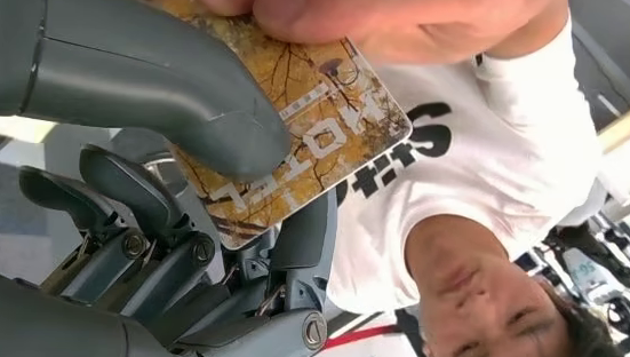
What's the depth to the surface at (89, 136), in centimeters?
140.5
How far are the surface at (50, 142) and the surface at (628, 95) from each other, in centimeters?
233.3
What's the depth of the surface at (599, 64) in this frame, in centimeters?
245.9
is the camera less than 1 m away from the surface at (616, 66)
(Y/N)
N
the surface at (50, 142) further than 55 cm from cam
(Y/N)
Y
